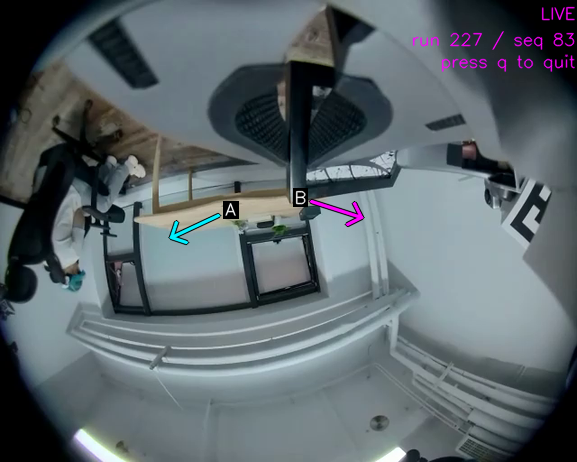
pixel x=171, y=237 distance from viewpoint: 1.54 meters
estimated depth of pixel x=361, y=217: 1.81 meters
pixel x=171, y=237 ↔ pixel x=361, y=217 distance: 2.69 meters
